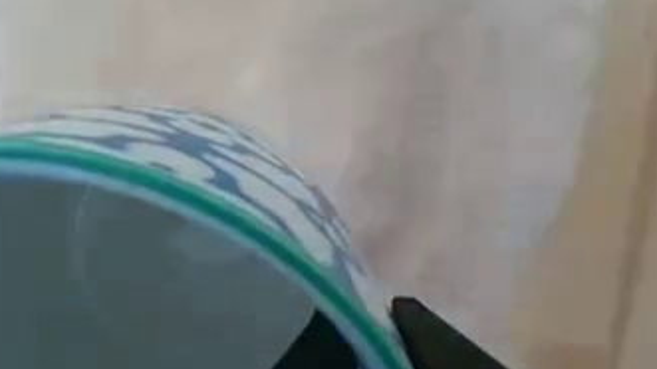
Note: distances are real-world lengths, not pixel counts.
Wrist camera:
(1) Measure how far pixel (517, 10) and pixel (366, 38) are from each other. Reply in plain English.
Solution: It's about 6.9 centimeters.
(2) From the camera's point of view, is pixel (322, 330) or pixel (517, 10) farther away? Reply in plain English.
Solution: Pixel (517, 10) is further.
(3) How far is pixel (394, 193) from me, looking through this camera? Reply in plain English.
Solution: 24.7 centimeters or so.
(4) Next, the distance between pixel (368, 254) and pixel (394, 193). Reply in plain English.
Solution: The distance is about 2.6 centimeters.
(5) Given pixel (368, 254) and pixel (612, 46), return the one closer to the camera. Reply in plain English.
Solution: Closer: pixel (368, 254)
